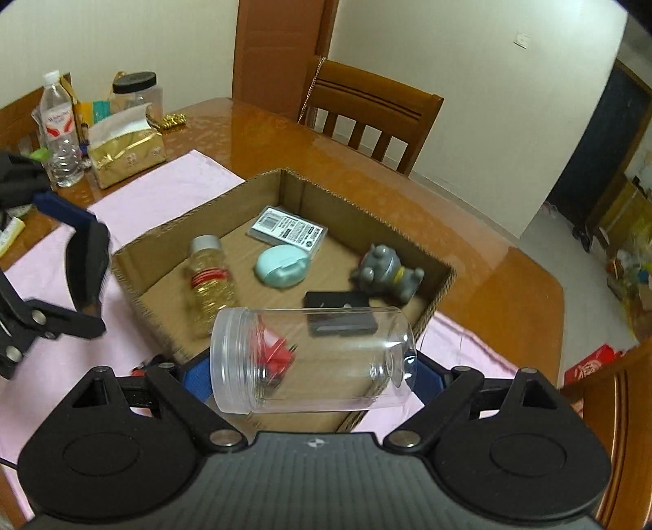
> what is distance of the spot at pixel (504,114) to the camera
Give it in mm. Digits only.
1366
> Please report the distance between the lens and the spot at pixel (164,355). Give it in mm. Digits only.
257
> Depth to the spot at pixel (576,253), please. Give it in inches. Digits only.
79.5
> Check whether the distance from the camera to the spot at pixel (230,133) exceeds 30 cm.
Yes.
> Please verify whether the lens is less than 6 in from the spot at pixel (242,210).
No.
